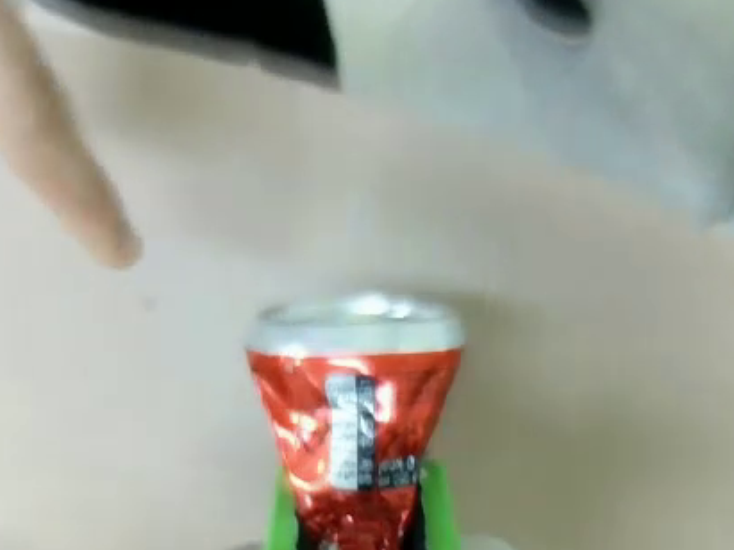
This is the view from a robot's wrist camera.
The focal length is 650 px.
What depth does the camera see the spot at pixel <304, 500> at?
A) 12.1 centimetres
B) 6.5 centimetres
A
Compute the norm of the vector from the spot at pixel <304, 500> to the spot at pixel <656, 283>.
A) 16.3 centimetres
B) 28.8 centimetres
A
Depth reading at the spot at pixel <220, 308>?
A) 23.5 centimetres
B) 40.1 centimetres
A
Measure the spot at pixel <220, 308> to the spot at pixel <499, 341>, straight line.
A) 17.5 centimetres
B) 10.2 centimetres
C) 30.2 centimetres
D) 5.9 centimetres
B
